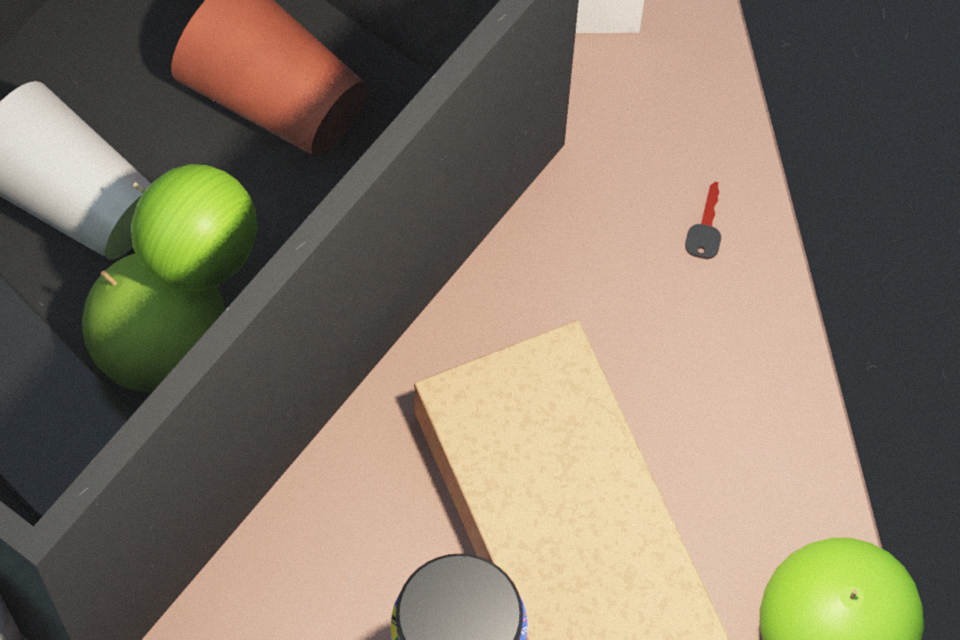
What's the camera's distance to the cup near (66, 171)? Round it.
about 1.4 m

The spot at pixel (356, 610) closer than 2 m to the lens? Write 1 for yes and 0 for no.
1

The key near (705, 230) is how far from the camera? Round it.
about 1.5 m

